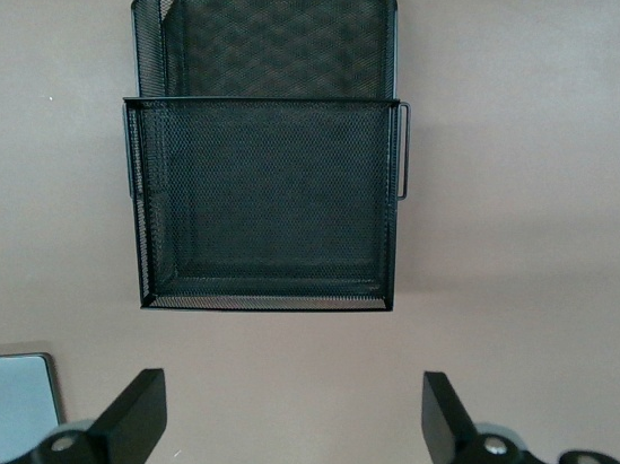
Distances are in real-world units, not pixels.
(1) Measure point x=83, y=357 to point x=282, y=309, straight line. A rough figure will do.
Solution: The distance from point x=83, y=357 to point x=282, y=309 is 352 millimetres.
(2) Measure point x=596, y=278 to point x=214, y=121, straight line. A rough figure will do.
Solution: The distance from point x=596, y=278 to point x=214, y=121 is 532 millimetres.
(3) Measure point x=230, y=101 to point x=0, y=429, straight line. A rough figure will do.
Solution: The distance from point x=230, y=101 to point x=0, y=429 is 597 millimetres.
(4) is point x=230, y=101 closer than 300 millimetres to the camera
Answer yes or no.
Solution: no
